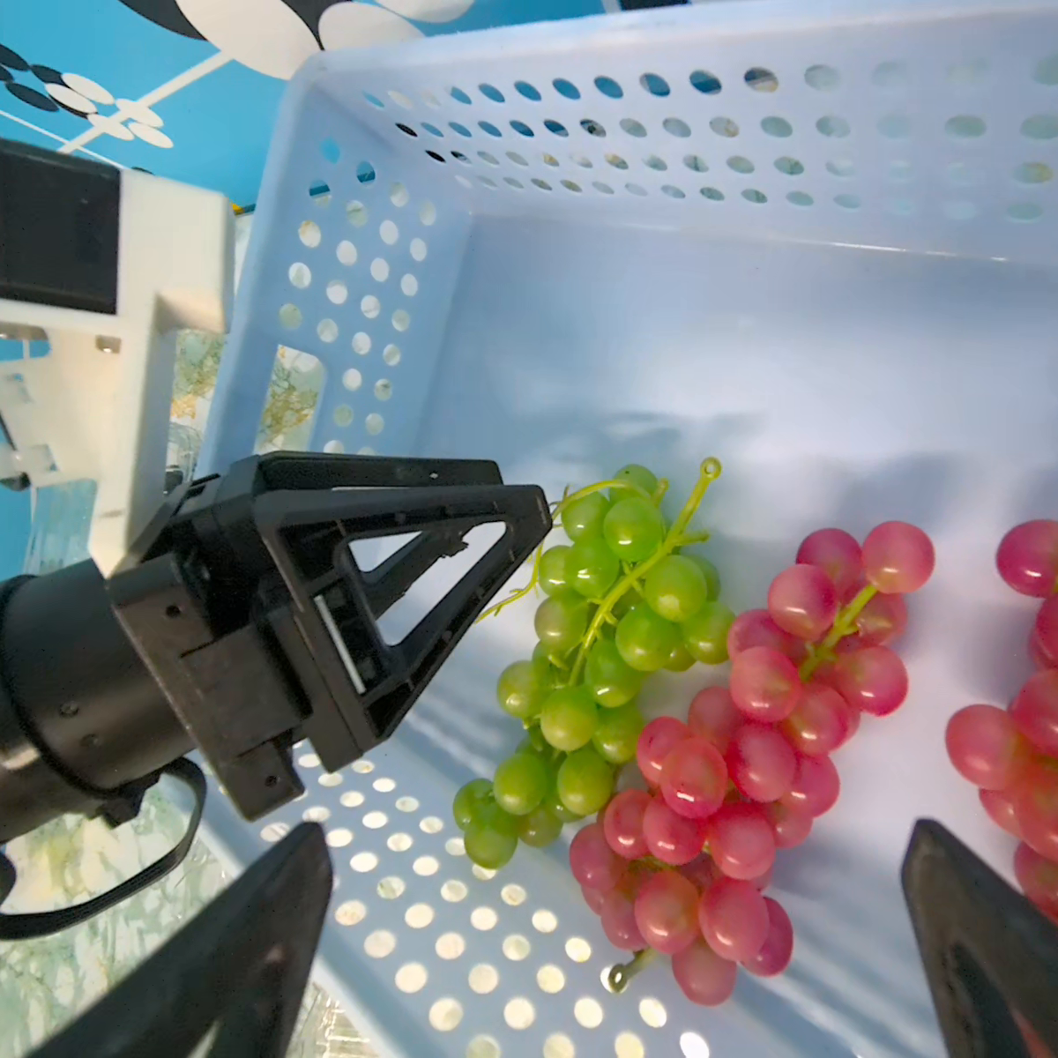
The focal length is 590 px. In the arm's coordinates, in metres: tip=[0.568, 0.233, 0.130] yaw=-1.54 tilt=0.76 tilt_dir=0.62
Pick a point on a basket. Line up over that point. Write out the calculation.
Basket: at (964, 262)
Spot straight below the gripper: (723, 762)
Gap right in the image ~ 0.064 m
Gap up in the image ~ 0.129 m
Image right, in the arm's axes = (cos(yaw), sin(yaw)) = (cos(-1.54), sin(-1.54)) = (0.031, -1.000)
Image up, in the arm's axes = (-sin(yaw), cos(yaw)) = (1.000, 0.031)
Move = gap right * image right + gap up * image up = 0.064 * (0.031, -1.000) + 0.129 * (1.000, 0.031) = (0.131, -0.060) m
Target = tip + move = (0.568, 0.233) + (0.131, -0.060) = (0.699, 0.173) m
Distance to move = sqrt(0.131**2 + (-0.060)**2) = 0.144 m
Lined up before moving (within 0.02 m)? 0.144 >= 0.02, so no
